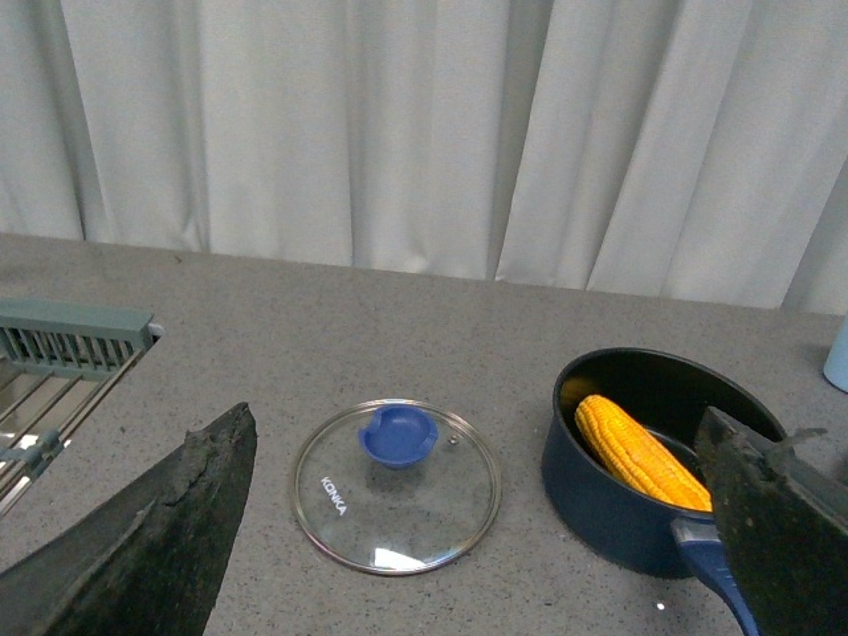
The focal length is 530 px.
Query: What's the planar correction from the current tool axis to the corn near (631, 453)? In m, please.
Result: Shift 0.14 m right and 0.21 m down.
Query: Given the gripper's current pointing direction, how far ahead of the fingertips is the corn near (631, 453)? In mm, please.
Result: 210 mm ahead.
